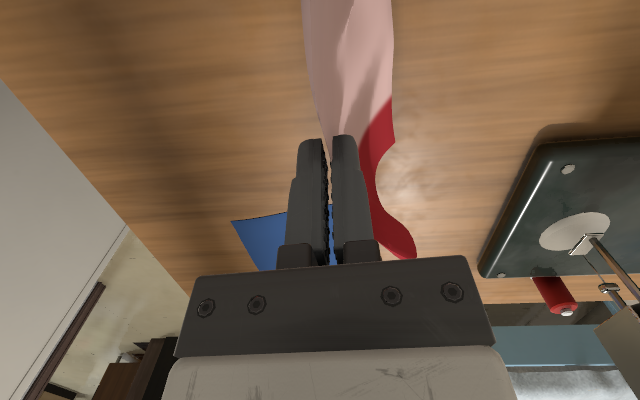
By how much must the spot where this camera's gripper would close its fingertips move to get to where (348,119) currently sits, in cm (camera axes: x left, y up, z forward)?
(-1.1, 2.1, 2.5)

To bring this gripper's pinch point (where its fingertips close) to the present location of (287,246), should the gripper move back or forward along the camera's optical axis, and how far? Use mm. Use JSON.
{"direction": "back", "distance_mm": 42}

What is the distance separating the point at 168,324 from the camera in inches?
93.30

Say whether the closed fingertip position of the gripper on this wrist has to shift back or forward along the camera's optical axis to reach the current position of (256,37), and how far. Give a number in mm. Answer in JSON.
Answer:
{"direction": "forward", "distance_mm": 62}

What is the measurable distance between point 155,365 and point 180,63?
9.522 ft

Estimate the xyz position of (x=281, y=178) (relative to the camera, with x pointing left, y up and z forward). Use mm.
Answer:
(37, 21, 275)

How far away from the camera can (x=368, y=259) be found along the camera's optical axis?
0.263ft

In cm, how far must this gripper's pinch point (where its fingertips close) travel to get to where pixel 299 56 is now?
10.5

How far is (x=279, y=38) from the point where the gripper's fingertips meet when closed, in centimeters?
11.0

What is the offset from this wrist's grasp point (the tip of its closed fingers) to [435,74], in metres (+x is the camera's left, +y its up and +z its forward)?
(-0.078, 0.068, 0.076)

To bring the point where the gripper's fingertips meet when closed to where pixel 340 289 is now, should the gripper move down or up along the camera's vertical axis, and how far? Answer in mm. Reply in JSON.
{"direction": "down", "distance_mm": 43}

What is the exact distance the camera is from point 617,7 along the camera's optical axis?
175mm

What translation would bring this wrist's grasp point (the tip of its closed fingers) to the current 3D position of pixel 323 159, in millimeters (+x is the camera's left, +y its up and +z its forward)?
(2, -5, -11)

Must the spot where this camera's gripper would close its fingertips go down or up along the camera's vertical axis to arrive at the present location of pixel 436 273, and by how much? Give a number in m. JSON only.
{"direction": "down", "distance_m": 0.039}

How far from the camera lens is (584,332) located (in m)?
1.715

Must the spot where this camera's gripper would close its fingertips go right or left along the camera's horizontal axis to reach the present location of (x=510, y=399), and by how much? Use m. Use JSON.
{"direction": "right", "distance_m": 0.029}

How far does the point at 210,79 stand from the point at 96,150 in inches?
5.33

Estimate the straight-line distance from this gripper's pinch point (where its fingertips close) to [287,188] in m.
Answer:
0.159

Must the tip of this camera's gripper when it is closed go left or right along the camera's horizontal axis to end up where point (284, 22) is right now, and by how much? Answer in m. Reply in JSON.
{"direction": "left", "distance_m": 0.027}

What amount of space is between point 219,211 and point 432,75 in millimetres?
238
